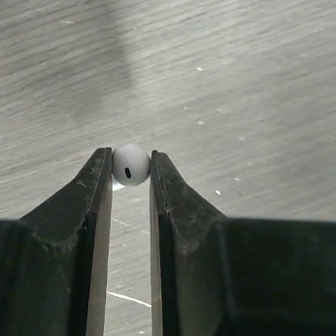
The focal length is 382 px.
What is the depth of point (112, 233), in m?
0.222
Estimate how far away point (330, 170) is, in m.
0.224
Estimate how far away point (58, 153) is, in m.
0.192
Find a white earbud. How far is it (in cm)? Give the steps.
Position in the image: (131, 165)
Endpoints: (131, 144), (131, 185)
Size in pixels = 185 - 144 = 41 px
Physical size ~ 1.6 cm
Depth = focal length * physical size / size in pixels = 382 * 1.6 / 41 = 14.9 cm
